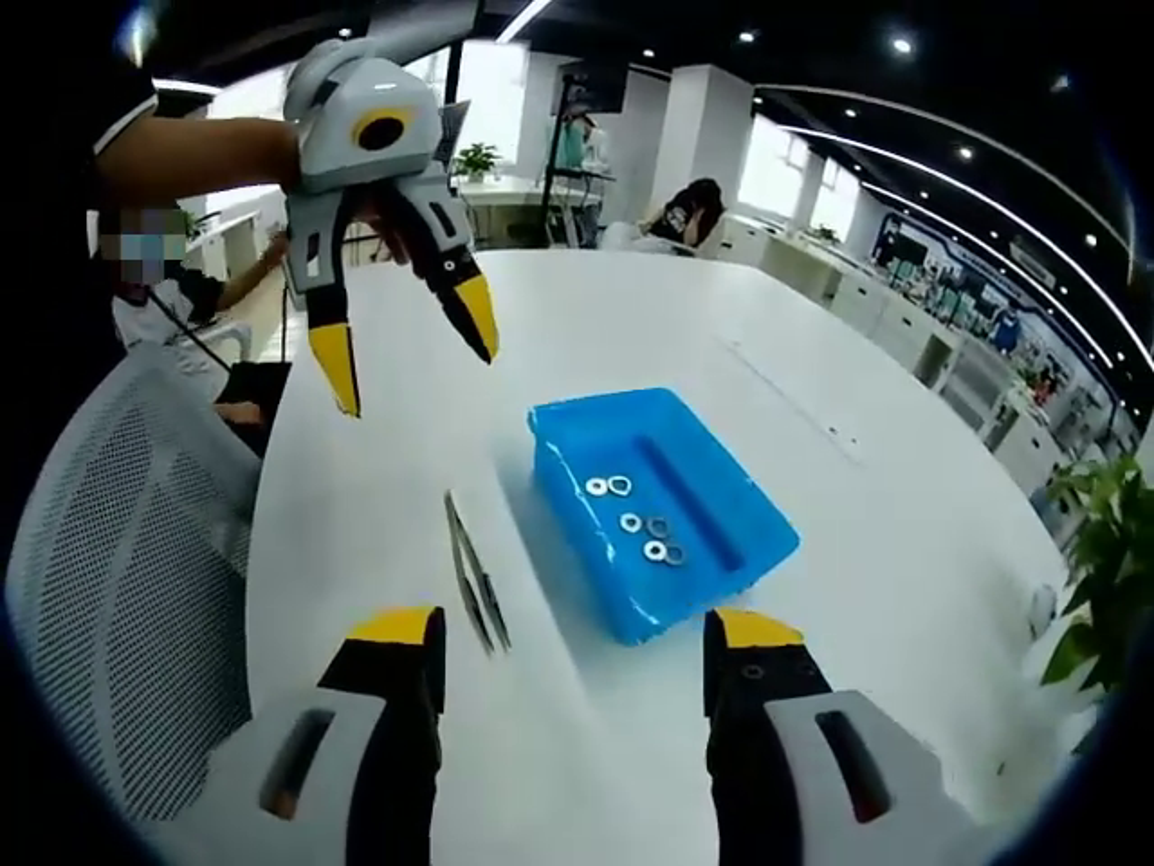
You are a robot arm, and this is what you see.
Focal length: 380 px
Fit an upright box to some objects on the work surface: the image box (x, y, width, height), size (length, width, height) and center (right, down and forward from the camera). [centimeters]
blue plastic tray: [528, 388, 271, 256]; [16.9, 12.5, 5.3]; [4.9, 4.5, 24.7] cm

